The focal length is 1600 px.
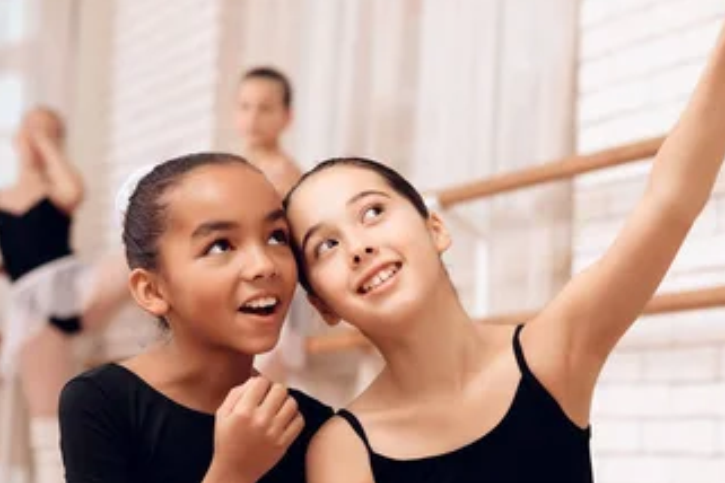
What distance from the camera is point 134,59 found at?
542cm

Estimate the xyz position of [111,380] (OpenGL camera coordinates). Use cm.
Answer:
(-20, -11, -128)

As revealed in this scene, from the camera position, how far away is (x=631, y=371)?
3107 millimetres

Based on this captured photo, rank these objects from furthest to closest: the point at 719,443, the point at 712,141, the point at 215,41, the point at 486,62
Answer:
the point at 215,41 → the point at 486,62 → the point at 719,443 → the point at 712,141

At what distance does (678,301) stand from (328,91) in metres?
1.67

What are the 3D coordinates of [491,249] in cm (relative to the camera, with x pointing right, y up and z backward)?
(28, -2, -352)

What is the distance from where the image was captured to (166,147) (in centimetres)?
516

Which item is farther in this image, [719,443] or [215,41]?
[215,41]

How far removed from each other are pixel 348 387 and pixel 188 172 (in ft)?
9.33

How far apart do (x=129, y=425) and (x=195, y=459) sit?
0.06 meters

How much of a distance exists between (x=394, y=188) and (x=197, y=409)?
24 cm

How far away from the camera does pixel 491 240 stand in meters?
3.52

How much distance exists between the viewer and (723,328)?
9.58 feet

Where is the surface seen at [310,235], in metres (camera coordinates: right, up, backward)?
(-0.04, 0.00, -1.30)

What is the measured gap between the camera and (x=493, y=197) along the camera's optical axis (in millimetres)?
3521

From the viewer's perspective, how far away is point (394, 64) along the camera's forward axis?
13.1ft

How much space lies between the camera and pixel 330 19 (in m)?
4.27

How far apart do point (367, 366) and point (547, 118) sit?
2.59 ft

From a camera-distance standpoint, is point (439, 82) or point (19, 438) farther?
point (19, 438)

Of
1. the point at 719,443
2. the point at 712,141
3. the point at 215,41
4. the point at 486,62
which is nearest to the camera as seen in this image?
the point at 712,141

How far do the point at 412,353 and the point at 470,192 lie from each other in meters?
2.07

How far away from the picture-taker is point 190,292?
127 centimetres

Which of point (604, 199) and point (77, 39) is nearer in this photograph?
point (604, 199)
